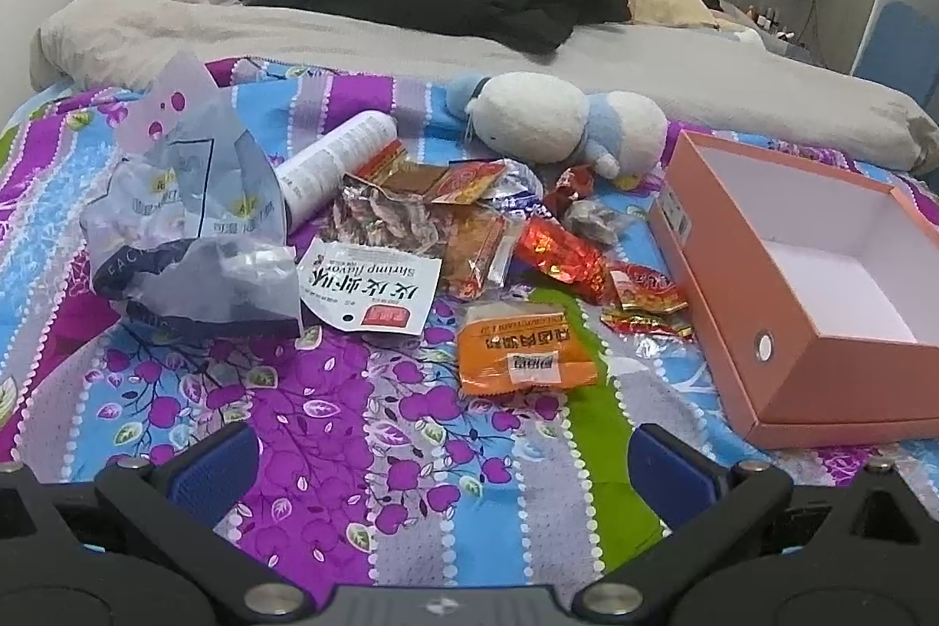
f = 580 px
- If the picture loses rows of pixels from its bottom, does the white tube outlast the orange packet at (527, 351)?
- yes
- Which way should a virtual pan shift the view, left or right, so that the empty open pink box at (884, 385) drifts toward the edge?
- left
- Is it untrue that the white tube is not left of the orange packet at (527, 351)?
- yes
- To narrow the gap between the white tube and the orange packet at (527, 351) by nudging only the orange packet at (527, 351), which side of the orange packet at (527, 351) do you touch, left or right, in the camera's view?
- right
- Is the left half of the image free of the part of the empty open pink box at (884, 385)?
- yes
